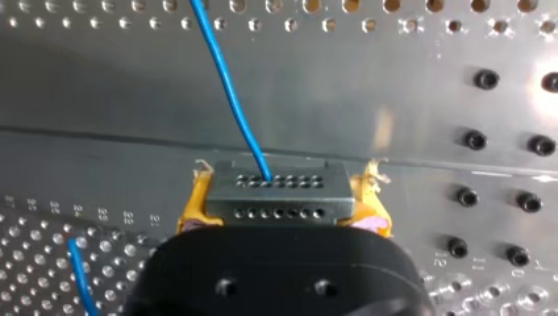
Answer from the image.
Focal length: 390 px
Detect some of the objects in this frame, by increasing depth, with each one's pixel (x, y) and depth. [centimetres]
black bolt: [324, 287], 7.4 cm
black bolt: [227, 287], 7.4 cm
black bolt: [550, 80], 18.9 cm
black bolt: [484, 79], 19.5 cm
black bolt: [541, 145], 19.6 cm
black bolt: [475, 140], 20.3 cm
black bolt: [531, 203], 20.4 cm
black bolt: [467, 196], 21.1 cm
black bolt: [519, 257], 21.3 cm
black bolt: [457, 246], 21.7 cm

